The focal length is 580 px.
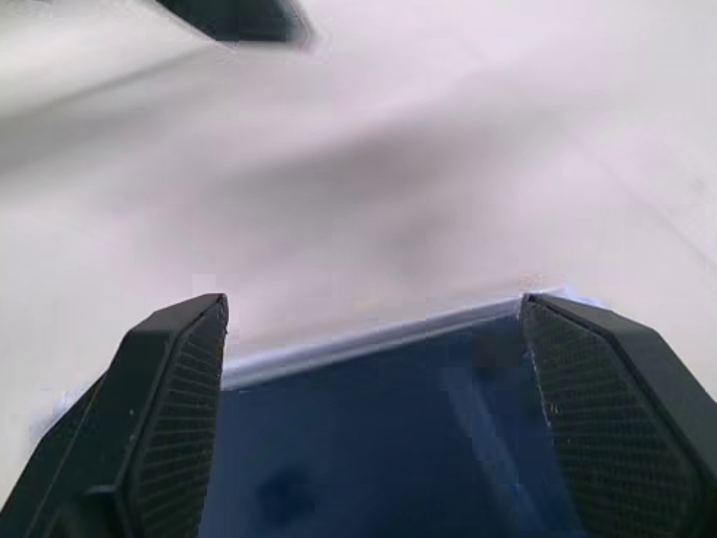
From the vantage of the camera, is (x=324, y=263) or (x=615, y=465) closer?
(x=615, y=465)

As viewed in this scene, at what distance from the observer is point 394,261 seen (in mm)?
227

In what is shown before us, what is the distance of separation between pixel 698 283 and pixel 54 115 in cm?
29.8

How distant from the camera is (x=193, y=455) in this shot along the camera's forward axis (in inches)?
2.96

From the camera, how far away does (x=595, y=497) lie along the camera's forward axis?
0.255 feet

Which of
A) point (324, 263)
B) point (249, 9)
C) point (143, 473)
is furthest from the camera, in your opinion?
point (324, 263)

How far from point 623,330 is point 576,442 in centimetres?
1.8

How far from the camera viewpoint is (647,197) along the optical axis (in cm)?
25.5

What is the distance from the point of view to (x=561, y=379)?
9.0 cm

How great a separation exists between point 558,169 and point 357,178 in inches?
3.58

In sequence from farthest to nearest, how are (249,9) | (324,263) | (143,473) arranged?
(324,263)
(249,9)
(143,473)

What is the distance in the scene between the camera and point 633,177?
0.862 feet

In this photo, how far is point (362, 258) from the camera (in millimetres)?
228

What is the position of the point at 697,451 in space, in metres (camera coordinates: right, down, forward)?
(0.036, 0.019, 0.062)

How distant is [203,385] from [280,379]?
0.102 meters

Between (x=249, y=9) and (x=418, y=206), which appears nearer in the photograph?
(x=249, y=9)

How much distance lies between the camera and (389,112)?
287 millimetres

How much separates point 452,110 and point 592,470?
238 mm

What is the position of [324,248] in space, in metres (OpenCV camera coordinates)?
(-0.014, -0.008, 0.232)

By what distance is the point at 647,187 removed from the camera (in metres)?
0.259

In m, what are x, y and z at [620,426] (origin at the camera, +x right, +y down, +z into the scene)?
(0.032, 0.020, 0.073)

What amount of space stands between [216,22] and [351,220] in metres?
0.107

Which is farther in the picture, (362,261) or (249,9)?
(362,261)
